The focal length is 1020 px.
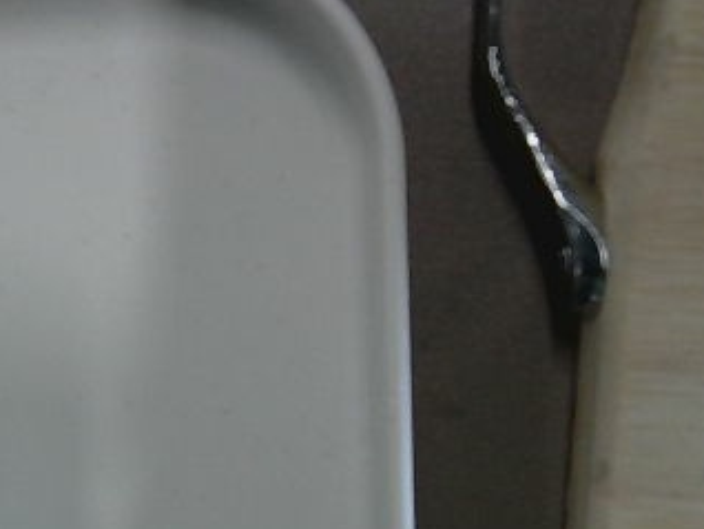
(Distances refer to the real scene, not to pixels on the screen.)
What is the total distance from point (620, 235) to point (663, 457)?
1.20 inches

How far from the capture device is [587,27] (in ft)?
0.49

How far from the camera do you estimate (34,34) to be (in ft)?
0.49

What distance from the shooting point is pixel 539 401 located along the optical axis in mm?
154

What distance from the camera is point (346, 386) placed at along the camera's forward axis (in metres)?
0.15

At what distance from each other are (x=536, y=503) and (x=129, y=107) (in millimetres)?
85

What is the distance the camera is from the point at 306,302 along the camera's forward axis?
15.3cm

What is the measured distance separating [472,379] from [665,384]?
0.091 feet

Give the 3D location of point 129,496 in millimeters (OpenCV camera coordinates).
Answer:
(-35, 36, 156)

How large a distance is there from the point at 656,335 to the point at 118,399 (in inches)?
3.10

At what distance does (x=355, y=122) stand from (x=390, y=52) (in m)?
0.01

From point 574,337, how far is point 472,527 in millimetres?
33

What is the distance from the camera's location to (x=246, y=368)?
154 millimetres

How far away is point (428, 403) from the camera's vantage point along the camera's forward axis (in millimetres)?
154

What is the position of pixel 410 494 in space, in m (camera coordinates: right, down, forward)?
(0.009, 0.035, 0.154)

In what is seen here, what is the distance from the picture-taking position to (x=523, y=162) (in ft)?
0.49

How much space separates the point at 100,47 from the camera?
5.92 inches

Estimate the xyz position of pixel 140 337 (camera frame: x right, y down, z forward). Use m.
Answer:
(-0.032, 0.011, 0.154)
